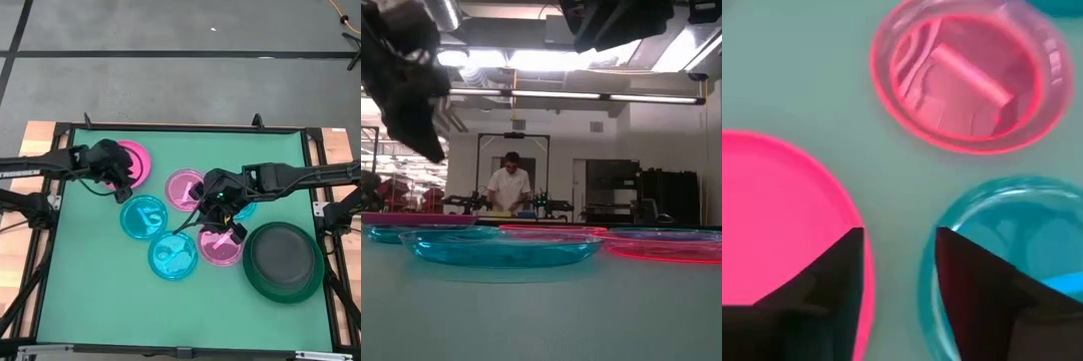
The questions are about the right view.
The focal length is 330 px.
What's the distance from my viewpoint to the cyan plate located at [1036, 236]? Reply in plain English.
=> The cyan plate located at [1036, 236] lies at roughly 213 mm from the camera.
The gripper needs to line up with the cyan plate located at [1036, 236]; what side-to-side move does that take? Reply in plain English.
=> Measured left/right from the fingertips, the cyan plate located at [1036, 236] sits 100 mm to the right.
